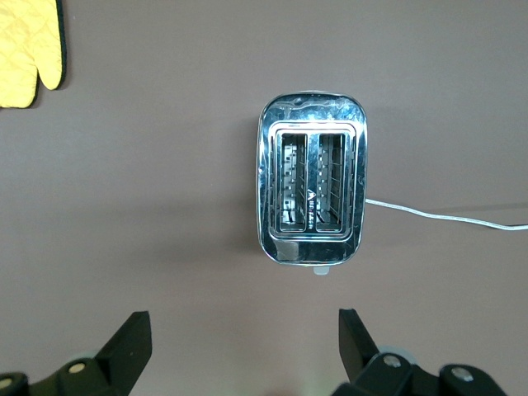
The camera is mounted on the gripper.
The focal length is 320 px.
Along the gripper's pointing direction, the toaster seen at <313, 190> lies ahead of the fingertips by 12 in.
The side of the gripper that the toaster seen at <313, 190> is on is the right.
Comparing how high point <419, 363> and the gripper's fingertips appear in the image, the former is lower.
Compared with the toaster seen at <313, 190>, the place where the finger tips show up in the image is lower.
